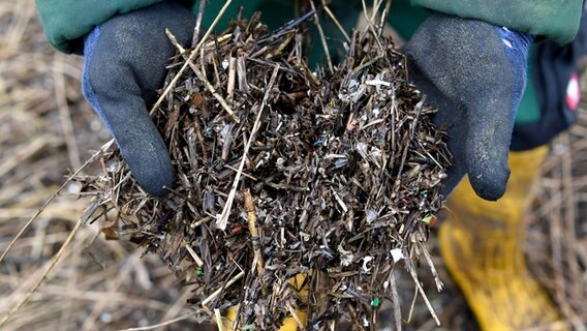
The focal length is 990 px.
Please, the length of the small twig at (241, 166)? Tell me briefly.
Around 11.3 cm, longest side.
